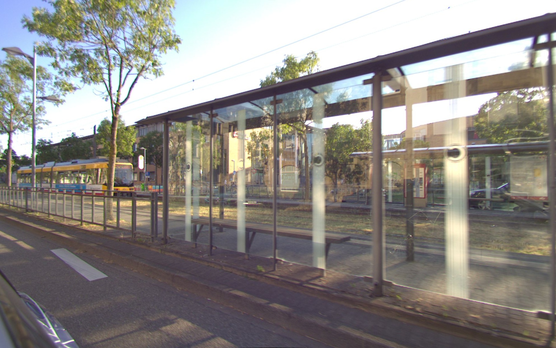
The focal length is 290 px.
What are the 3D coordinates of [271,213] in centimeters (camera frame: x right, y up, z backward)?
(-10, -182, -1325)

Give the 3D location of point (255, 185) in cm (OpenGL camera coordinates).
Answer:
(-368, -252, -5875)

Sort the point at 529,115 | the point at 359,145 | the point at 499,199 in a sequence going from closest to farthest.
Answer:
the point at 499,199, the point at 529,115, the point at 359,145

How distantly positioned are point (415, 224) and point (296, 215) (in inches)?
186

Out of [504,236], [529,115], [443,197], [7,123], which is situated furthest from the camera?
[7,123]

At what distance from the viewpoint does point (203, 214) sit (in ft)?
42.7

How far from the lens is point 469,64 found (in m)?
2.58

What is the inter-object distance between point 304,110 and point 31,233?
27.6ft

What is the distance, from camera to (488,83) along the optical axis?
146 inches

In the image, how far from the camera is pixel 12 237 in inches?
298

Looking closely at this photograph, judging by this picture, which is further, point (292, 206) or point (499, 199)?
point (292, 206)

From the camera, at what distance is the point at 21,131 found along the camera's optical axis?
745 inches

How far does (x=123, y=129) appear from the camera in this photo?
3380cm

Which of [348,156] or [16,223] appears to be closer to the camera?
[16,223]

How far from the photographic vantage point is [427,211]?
11.0 metres

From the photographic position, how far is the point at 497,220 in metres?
9.61

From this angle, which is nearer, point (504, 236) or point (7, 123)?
point (504, 236)

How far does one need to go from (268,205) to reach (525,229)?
1050cm

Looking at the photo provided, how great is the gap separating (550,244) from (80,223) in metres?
12.0

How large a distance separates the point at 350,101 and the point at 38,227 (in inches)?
359

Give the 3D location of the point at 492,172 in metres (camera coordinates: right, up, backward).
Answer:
(9.27, 0.03, -12.25)

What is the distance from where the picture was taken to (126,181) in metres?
23.6

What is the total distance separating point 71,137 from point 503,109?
157ft
